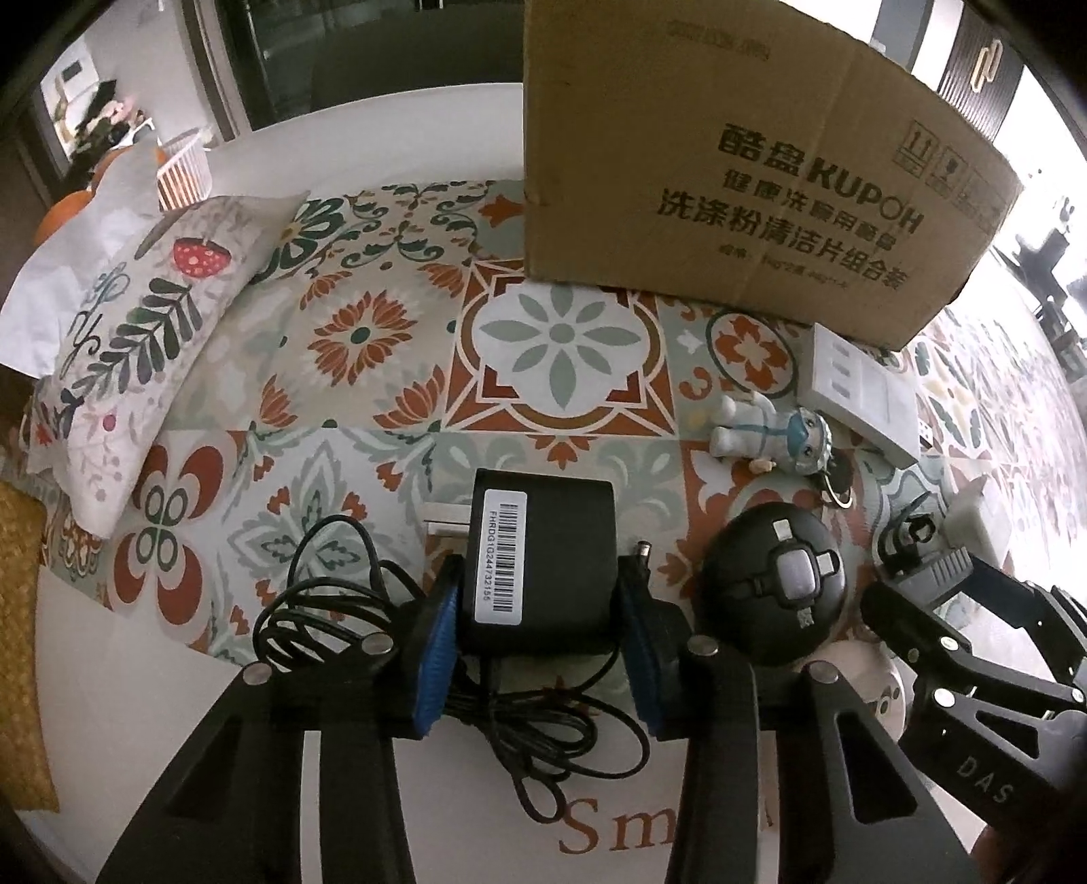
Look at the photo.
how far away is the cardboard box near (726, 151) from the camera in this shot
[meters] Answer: Estimated at 0.106 meters.
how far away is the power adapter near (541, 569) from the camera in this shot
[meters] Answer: Estimated at 0.106 meters.
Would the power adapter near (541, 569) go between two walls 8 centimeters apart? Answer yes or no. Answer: Yes.
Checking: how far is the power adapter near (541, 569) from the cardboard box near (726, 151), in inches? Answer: About 6.0 inches, straight-line.
